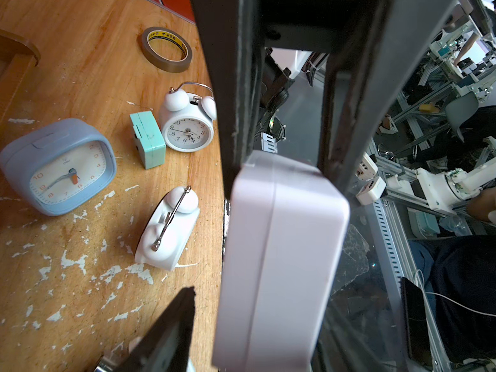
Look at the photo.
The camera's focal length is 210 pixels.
(1) Does the teal cube clock @ (148, 137) measure less than 0.01m in width?
Solution: Nope.
(2) which way must the teal cube clock @ (148, 137) travel sideways to end up centred in the photo?
Solution: Right.
(3) hey, in this photo is the light-blue square clock @ (58, 165) on the left or right side of the teal cube clock @ (148, 137)?
Solution: Left.
